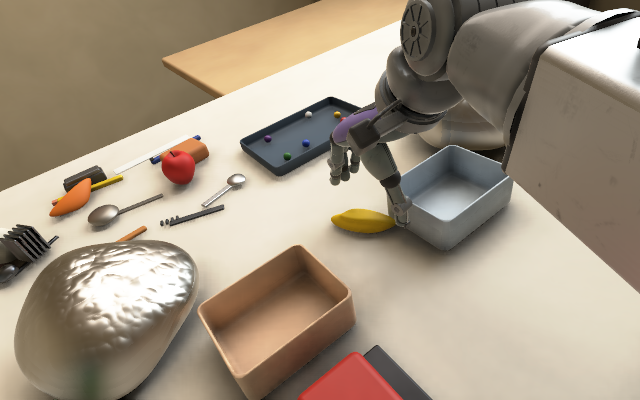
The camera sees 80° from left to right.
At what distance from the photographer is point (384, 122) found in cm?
29.8

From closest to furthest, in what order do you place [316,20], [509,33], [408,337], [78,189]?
[509,33] < [408,337] < [78,189] < [316,20]

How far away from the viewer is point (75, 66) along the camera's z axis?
7.562ft

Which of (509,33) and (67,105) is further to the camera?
(67,105)

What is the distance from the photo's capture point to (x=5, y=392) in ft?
1.333

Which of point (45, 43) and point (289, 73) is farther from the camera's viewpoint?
point (45, 43)

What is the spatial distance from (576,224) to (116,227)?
0.610 m

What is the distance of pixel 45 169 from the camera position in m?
2.445

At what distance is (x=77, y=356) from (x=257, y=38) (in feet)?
4.905

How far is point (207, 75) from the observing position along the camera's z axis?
1342 millimetres

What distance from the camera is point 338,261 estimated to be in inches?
18.35

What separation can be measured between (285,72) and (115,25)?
6.268 feet

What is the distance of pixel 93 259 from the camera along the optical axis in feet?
1.367

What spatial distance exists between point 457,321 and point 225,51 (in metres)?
1.451

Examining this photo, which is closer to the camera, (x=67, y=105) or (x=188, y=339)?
(x=188, y=339)

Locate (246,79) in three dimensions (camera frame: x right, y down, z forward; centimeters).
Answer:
(-23.9, -39.1, 124.2)

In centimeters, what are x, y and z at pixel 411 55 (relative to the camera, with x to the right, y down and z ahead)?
(6.4, -10.1, 26.6)

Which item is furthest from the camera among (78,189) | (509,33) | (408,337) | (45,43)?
(45,43)

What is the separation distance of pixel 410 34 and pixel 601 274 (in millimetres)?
322

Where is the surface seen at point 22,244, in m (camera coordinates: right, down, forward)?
(-0.425, 0.064, 0.547)

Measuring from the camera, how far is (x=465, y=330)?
370 millimetres

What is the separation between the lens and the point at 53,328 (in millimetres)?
355

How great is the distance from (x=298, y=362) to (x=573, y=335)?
25.3cm
